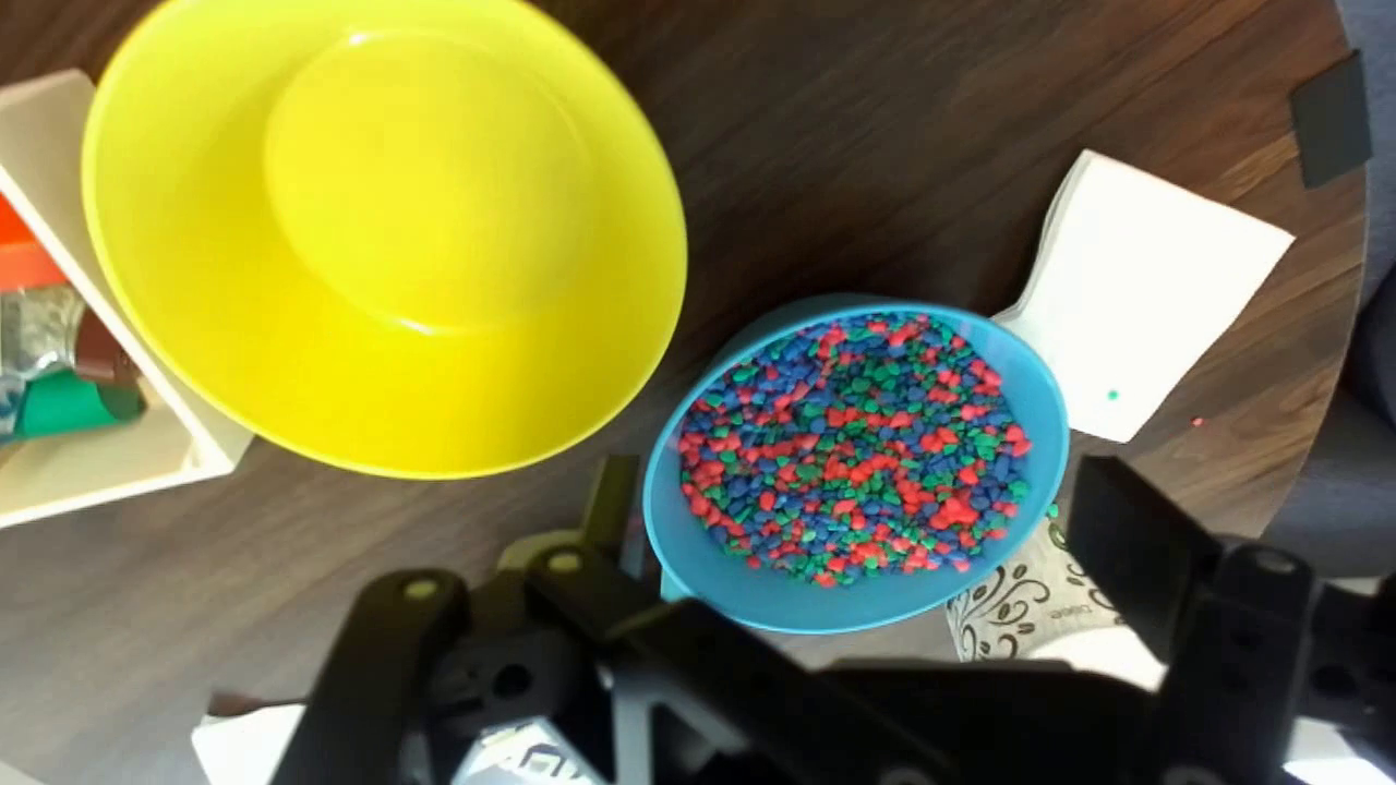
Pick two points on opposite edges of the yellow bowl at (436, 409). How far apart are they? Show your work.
Actual size ~ 17.9 cm
Edges: (92, 240), (686, 240)
Apparent size = 686 - 92 = 594 px
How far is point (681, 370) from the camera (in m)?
0.362
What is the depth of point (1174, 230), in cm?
34.3
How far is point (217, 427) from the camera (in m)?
0.291
